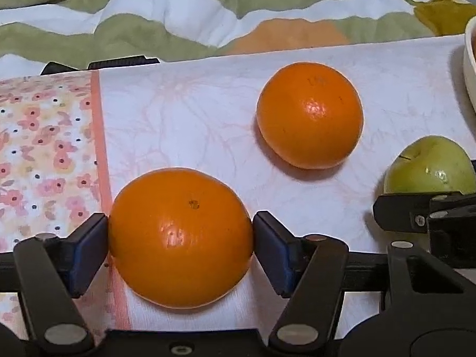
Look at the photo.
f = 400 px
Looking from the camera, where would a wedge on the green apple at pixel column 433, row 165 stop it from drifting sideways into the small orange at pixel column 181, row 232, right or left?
Left
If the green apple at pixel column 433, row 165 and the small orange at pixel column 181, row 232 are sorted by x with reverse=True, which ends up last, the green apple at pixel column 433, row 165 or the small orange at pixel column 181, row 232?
The small orange
